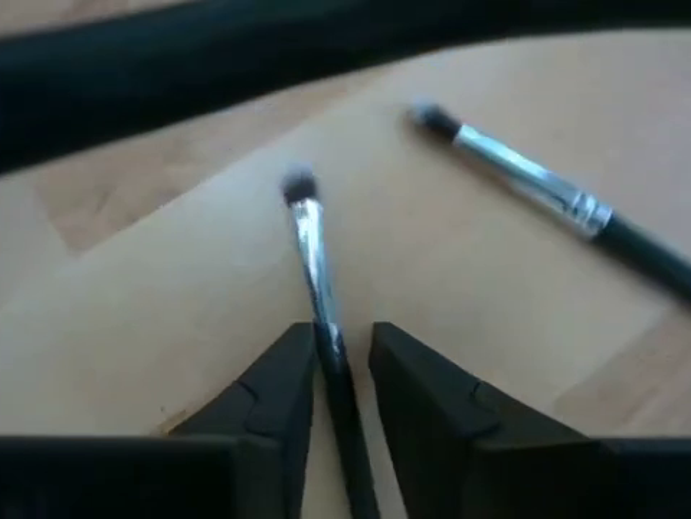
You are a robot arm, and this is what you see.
deeper of the spot at (233, 408) and the slim makeup brush @ (321, 310): slim makeup brush @ (321, 310)
the spot at (108, 211) camera distance (mm): 101
distance between the slim makeup brush @ (321, 310) and the spot at (167, 216) (mm): 40
the spot at (219, 345) range from camera (mm): 102
estimated 3D distance, the spot at (233, 408) to the spot at (108, 211) (mm): 62
